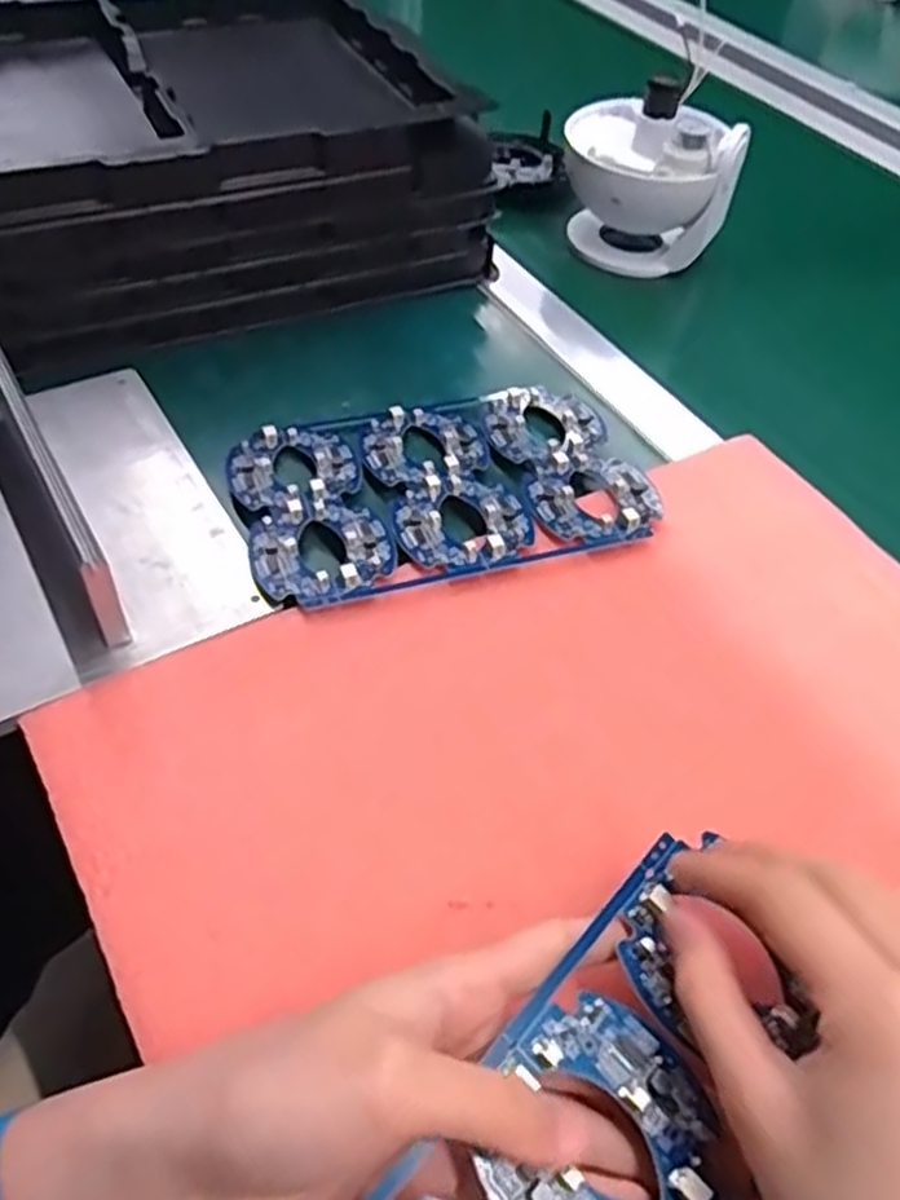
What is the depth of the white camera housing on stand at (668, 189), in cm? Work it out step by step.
Edges: (657, 75), (657, 279)
Real size ≈ 14.4 cm
Apparent size = 279 - 75 = 204 px
Focal length ≈ 890 px
Distance from the camera = focal length * real size / apparent size = 890 * 14.4 / 204 = 62.8 cm
